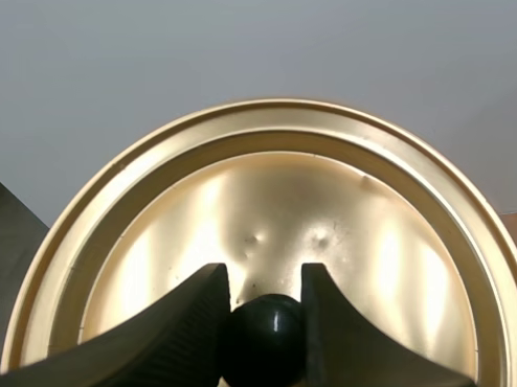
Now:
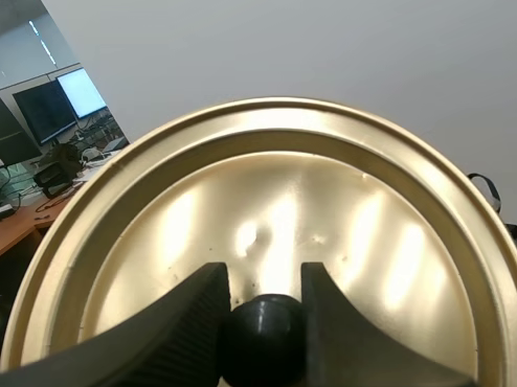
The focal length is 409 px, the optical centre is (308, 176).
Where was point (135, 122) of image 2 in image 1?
out of view
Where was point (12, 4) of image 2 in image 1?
out of view
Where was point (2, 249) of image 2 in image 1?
out of view
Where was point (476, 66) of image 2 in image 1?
out of view
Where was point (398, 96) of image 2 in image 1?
[282, 1]
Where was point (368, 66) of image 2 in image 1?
out of view
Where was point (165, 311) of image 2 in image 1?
on the gripper
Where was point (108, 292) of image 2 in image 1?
moved
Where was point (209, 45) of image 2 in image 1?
out of view
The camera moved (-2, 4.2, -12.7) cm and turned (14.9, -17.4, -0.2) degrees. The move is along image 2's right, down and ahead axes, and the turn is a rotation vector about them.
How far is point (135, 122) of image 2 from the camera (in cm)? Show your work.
Match in image 1: out of view, so can't triangulate
Estimated depth ~ 64.0 cm
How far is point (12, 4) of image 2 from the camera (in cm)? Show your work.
Match in image 1: out of view, so can't triangulate
Estimated depth ~ 331.4 cm
